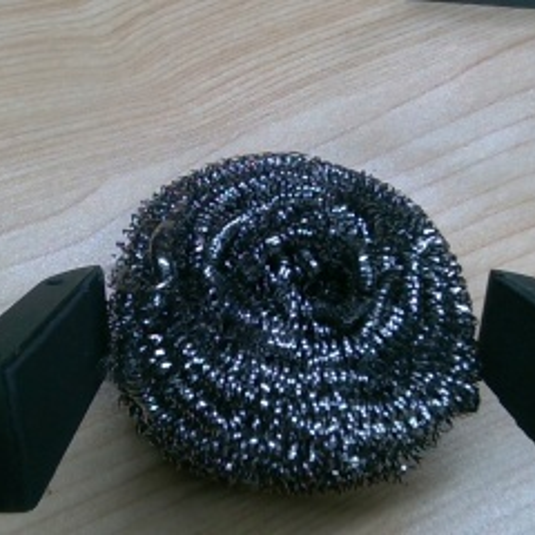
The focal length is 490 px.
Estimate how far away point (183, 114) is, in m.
0.137
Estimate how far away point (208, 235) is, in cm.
8.6
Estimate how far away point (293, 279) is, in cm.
8.4
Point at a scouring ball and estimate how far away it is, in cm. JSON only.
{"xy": [295, 371], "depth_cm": 7.8}
